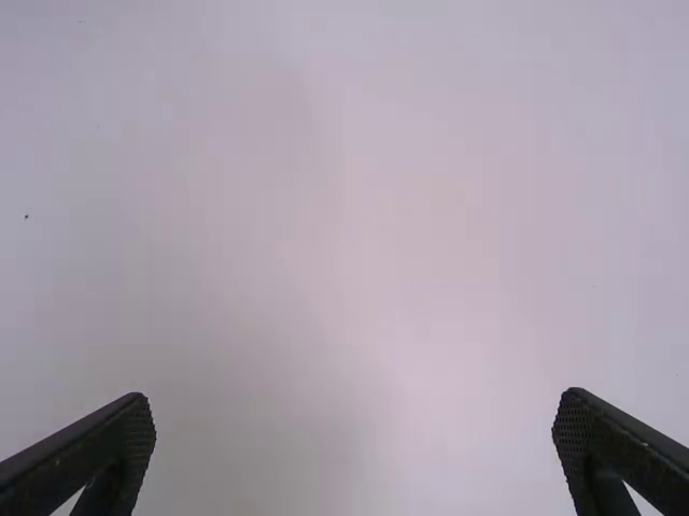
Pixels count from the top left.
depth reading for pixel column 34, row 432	17.9 centimetres
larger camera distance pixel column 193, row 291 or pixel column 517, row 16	Pixel column 517, row 16
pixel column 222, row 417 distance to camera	19.2 centimetres
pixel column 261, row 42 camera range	24.6 centimetres
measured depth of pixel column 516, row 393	21.7 centimetres
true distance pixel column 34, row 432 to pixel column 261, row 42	22.9 centimetres
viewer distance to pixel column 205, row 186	21.8 centimetres
